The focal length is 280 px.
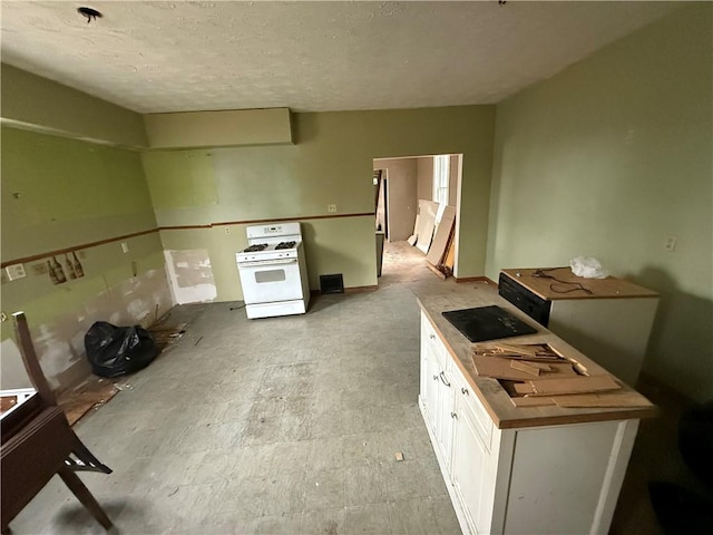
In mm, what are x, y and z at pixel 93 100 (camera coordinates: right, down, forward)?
(-2424, -1533, 2594)

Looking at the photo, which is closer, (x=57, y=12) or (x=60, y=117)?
(x=57, y=12)

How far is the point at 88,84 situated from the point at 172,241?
2.02m

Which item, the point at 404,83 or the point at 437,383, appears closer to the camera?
the point at 437,383

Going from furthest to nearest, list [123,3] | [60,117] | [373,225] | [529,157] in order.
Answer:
[373,225]
[529,157]
[60,117]
[123,3]

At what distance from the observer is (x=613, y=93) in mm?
2178

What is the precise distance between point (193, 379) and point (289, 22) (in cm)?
277

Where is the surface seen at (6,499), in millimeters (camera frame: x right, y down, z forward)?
(-1248, 827, 1004)

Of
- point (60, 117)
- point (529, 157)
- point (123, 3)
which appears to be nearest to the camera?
point (123, 3)

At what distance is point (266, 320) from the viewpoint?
11.8 feet

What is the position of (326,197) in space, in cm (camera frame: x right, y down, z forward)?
(-42, -98, 396)

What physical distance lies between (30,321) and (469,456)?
3.17 meters

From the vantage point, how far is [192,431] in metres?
1.95

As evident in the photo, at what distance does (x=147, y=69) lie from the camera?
2.14 metres

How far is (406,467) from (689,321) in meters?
2.03

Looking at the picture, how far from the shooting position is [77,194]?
270cm

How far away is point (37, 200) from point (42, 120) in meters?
0.64

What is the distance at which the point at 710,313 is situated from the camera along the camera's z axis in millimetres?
1711

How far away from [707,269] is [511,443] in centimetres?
187

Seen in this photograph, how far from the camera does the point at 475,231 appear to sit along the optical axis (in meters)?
4.25

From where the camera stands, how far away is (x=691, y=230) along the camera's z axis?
1.75m

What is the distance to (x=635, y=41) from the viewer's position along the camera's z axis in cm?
196

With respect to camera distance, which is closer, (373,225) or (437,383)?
(437,383)
